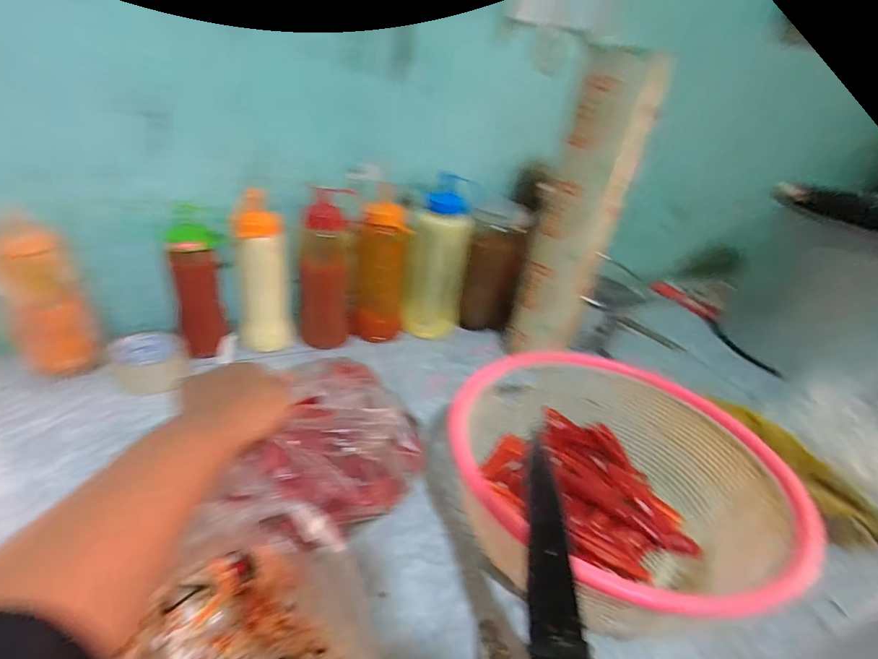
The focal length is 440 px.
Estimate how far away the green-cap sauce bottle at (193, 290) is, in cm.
59.0
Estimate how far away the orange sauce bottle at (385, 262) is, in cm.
68.1
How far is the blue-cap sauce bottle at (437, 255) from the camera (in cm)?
69.9
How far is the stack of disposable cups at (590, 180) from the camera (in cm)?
59.2
